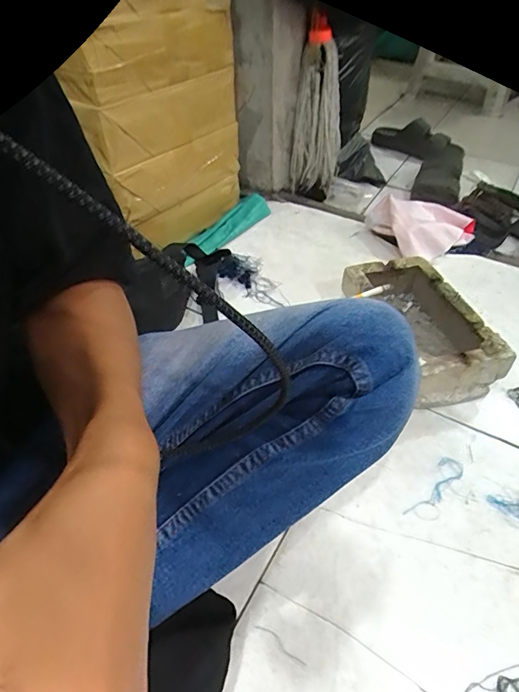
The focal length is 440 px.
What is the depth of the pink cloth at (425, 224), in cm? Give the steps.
Edge pixels: (365, 217), (472, 240)
True size ~ 21.2 cm
Size in the image = sqrt((472 - 365)**2 + (240 - 217)**2) = 109 px
Depth = focal length * true size / size in the image = 440 * 21.2 / 109 = 85.6 cm
